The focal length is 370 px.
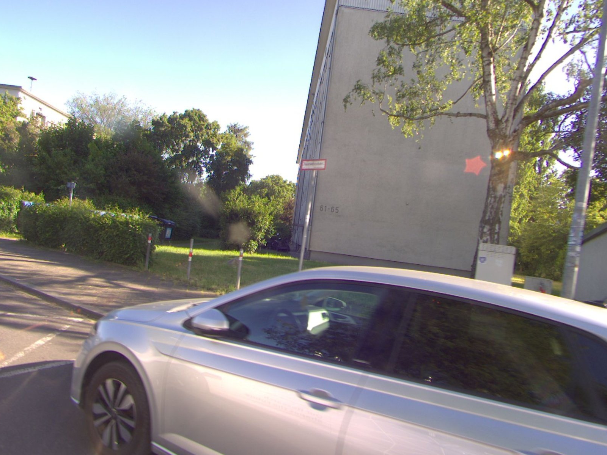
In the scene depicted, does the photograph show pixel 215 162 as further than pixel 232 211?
Yes

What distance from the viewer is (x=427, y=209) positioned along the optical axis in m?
20.9

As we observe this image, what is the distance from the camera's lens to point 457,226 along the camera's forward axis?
2099 cm

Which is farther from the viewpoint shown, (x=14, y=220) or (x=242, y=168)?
(x=242, y=168)

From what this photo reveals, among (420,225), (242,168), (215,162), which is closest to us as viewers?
(420,225)

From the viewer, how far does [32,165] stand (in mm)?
22941

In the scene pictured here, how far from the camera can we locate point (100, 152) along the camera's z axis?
25.4 metres

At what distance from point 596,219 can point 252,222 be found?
128 feet

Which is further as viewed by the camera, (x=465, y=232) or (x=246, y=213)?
(x=465, y=232)

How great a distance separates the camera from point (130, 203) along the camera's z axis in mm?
21088

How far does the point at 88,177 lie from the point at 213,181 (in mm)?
24689

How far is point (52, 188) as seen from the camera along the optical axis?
19815 millimetres

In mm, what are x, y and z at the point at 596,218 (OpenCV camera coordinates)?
(30092, -905, 40343)

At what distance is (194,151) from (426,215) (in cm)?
3172

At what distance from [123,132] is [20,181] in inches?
270

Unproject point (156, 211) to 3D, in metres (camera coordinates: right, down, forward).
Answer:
(-9.22, -0.96, 23.01)

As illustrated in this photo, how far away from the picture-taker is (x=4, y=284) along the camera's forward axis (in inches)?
271

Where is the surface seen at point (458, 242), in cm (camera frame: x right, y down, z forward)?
(844, 83, 2097)

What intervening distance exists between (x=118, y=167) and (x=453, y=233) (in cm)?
1916

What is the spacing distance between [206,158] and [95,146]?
19220 mm

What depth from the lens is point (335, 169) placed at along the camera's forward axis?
20672 millimetres

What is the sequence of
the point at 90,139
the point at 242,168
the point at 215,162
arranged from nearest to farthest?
the point at 90,139, the point at 215,162, the point at 242,168

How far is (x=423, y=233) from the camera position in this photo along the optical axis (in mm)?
20877
